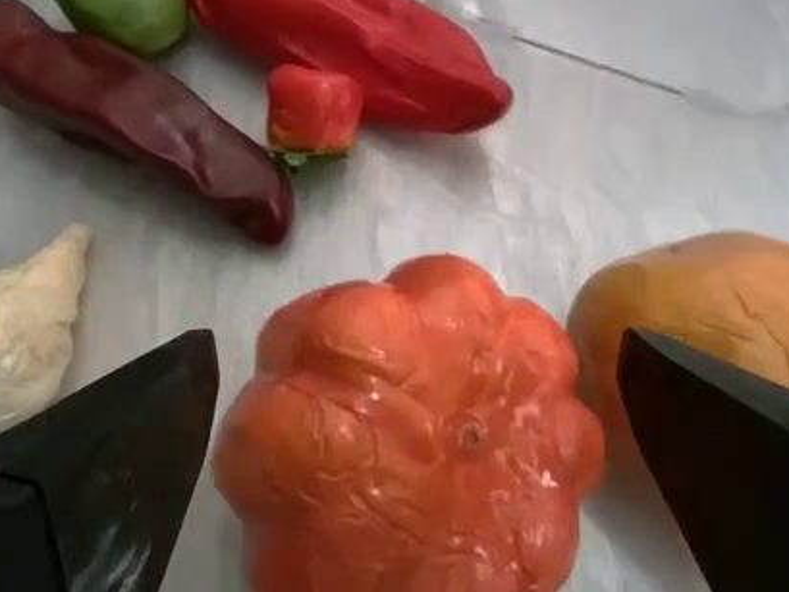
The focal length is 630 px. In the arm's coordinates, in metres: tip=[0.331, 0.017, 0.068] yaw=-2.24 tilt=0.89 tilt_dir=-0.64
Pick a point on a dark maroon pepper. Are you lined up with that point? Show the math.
Dark maroon pepper: pixel (58, 76)
Where the gripper would land, going straight down: (419, 367)
Offset right in the picture: about -0.102 m
Offset up in the picture: about 0.100 m
Picture right, in the arm's axes = (cos(yaw), sin(yaw)) = (cos(-2.24), sin(-2.24)) = (-0.620, -0.784)
Picture up, in the arm's axes = (-sin(yaw), cos(yaw)) = (0.784, -0.620)
Move = offset right * picture right + offset up * picture up = -0.102 * (-0.620, -0.784) + 0.100 * (0.784, -0.620) = (0.142, 0.018) m
Target = tip + move = (0.331, 0.017) + (0.142, 0.018) = (0.473, 0.035) m
Distance to move = sqrt(0.142^2 + 0.018^2) = 0.143 m
Lined up (within 0.02 m)? 0.143 >= 0.02, so no
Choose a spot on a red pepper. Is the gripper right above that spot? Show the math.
Red pepper: pixel (286, 4)
Where the gripper would land, going straight down: (419, 367)
Offset right in the picture: about -0.036 m
Offset up in the picture: about 0.135 m
Picture right, in the arm's axes = (cos(yaw), sin(yaw)) = (cos(-2.24), sin(-2.24)) = (-0.620, -0.784)
Picture up, in the arm's axes = (-sin(yaw), cos(yaw)) = (0.784, -0.620)
Move = offset right * picture right + offset up * picture up = -0.036 * (-0.620, -0.784) + 0.135 * (0.784, -0.620) = (0.128, -0.055) m
Target = tip + move = (0.331, 0.017) + (0.128, -0.055) = (0.459, -0.038) m
Distance to move = sqrt(0.128^2 + (-0.055)^2) = 0.139 m
Lined up (within 0.02 m)? 0.139 >= 0.02, so no
